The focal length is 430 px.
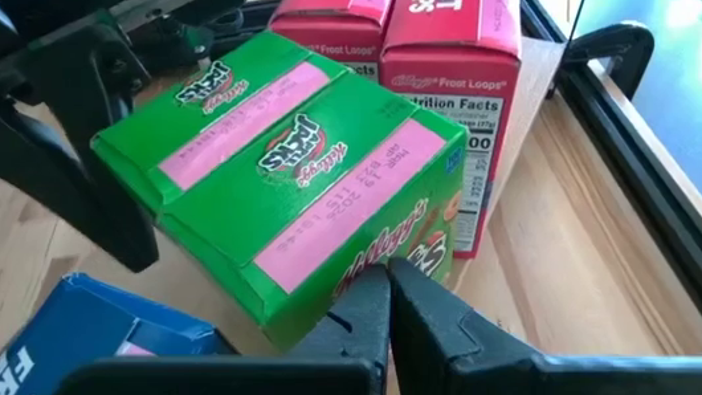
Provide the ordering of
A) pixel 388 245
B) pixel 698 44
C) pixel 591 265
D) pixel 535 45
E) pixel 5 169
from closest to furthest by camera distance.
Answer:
pixel 388 245 < pixel 5 169 < pixel 591 265 < pixel 535 45 < pixel 698 44

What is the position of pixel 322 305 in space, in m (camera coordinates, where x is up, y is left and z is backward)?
(-0.024, 0.006, -0.096)

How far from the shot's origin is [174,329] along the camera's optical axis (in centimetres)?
8.3

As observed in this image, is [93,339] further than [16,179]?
No

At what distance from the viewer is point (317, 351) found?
61 mm

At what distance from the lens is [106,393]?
0.117 ft

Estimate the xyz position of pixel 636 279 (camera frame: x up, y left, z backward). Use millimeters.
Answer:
(-48, -169, -254)

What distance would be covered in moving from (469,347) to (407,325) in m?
0.020

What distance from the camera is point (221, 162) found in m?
0.109

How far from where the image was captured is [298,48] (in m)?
0.133

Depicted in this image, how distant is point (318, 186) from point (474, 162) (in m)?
0.081

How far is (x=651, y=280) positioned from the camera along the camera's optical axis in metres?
0.253

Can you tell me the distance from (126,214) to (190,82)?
5.2 centimetres

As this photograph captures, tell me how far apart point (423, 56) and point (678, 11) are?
7.731 feet

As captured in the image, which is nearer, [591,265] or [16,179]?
[16,179]

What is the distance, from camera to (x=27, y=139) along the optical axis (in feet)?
0.433

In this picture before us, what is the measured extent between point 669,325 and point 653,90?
5.591 feet

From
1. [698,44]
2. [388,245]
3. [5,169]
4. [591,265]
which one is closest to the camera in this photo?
[388,245]

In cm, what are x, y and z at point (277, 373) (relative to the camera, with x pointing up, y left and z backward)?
(-1.4, 0.6, -3.5)

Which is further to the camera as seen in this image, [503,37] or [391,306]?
[503,37]

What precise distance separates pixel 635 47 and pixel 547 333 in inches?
9.90

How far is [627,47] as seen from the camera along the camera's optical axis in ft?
1.128

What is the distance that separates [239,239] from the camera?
0.095 m
